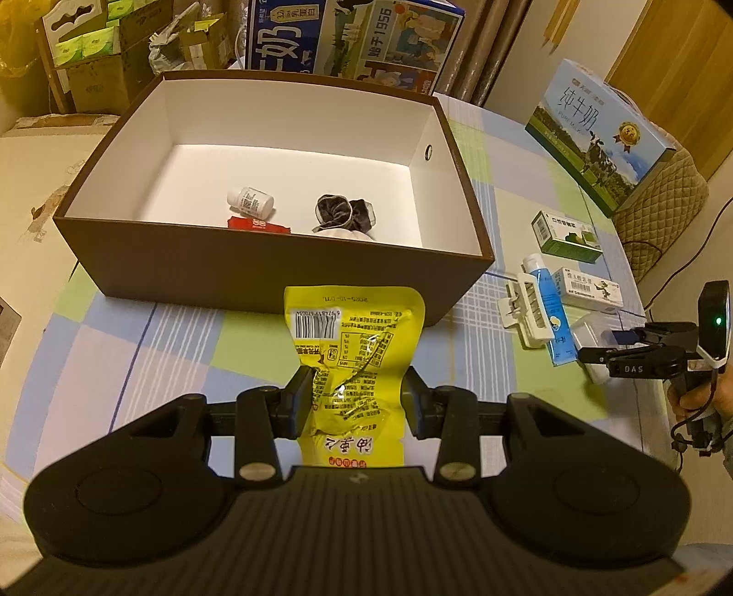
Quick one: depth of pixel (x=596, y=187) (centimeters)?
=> roughly 54.0 centimeters
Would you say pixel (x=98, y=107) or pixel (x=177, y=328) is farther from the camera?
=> pixel (x=98, y=107)
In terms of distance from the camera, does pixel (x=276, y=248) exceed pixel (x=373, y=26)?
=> no
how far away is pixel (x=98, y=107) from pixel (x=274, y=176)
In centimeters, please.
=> roughly 103.1 centimeters
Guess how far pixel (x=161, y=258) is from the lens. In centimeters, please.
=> roughly 22.6 centimeters
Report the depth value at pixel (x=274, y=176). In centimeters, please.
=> roughly 40.0 centimeters
